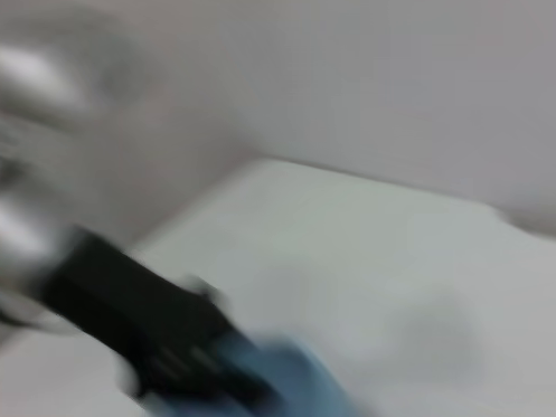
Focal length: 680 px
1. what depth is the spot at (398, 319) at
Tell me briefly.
Close to 53.0 cm.
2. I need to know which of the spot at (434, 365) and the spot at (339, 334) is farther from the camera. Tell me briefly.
the spot at (339, 334)
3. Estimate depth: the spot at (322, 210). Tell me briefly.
Close to 74.1 cm.
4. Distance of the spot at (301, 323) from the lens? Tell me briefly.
Approximately 58.0 cm.
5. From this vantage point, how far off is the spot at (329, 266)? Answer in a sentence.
It's about 63.8 cm away.
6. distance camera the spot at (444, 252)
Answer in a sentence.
I'd estimate 58.3 cm.
